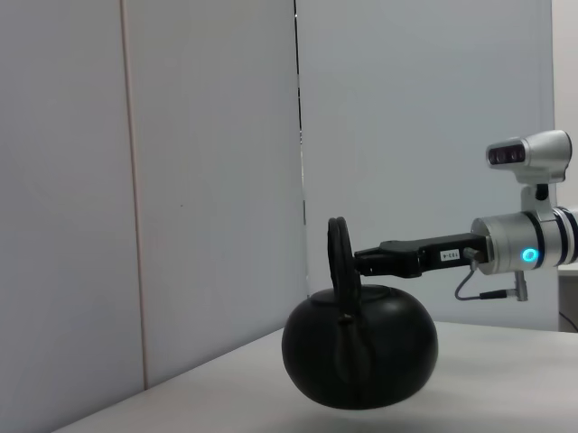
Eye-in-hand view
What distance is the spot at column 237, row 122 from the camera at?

Approx. 31.5 in

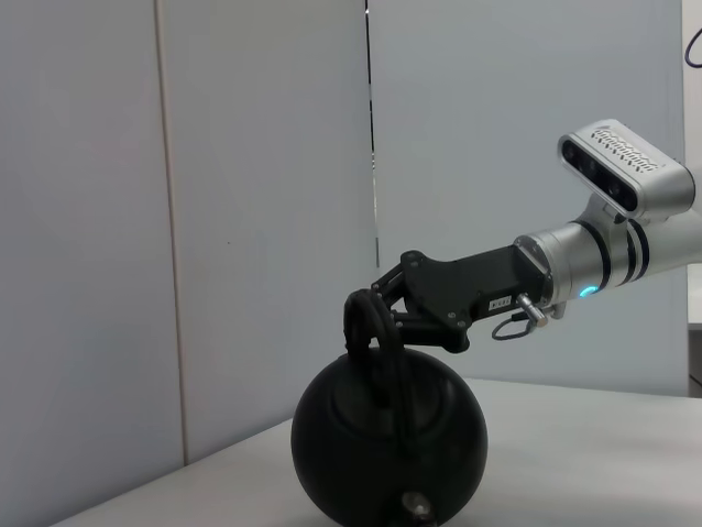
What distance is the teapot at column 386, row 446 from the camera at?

Approx. 15.5 in

